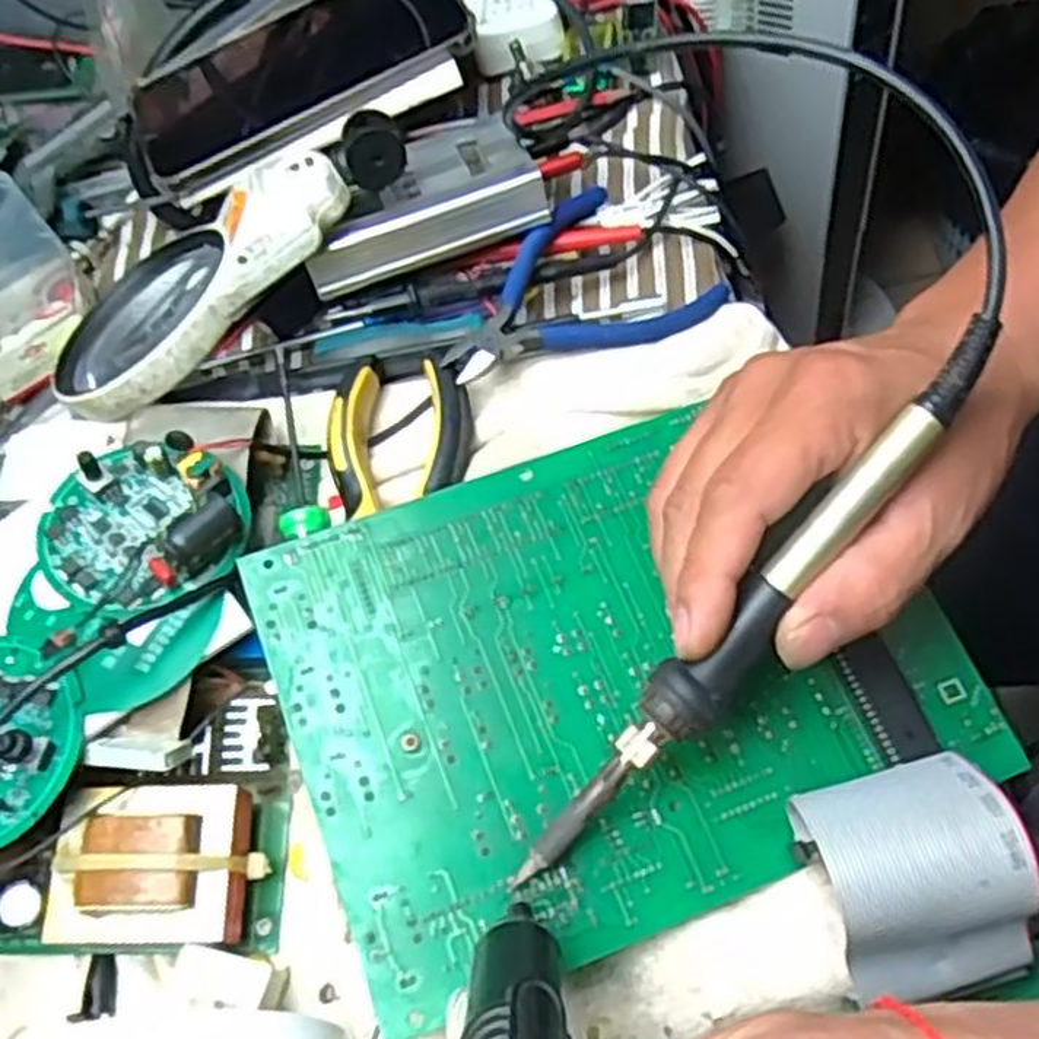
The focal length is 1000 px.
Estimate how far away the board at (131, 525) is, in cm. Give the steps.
Edge pixels: (37, 553), (250, 503)
Real span across the view ≈ 7.7 cm
Span in the image = √((250 − 37)² + (553 − 503)²) = 219 px
Depth = focal length × real span ÷ span in the image = 1000 × 7.7 ÷ 219 = 35.2 cm
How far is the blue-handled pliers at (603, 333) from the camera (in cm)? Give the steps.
Edge pixels: (604, 187), (456, 382)
Real span across the view ≈ 10.1 cm
Span in the image = √((604 − 456)² + (382 − 187)²) = 245 px
Depth = focal length × real span ÷ span in the image = 1000 × 10.1 ÷ 245 = 41.2 cm
